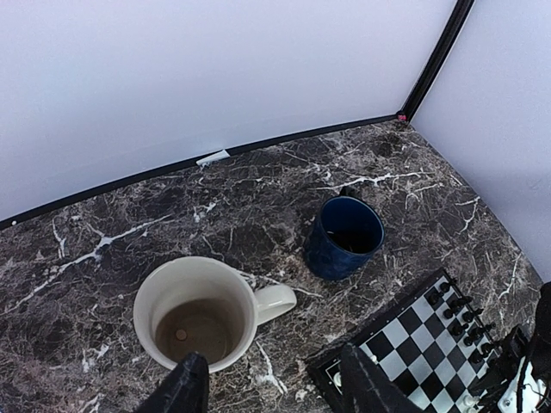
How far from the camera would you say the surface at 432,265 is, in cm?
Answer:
It's 44.2 cm away.
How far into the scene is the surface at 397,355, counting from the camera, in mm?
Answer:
322 mm, roughly.
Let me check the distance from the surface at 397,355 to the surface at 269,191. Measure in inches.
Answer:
They're about 12.2 in apart.
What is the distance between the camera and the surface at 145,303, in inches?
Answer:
Maybe 8.2 in.
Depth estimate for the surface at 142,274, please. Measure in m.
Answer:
Around 0.347 m.
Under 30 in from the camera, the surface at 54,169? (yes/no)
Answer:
Yes
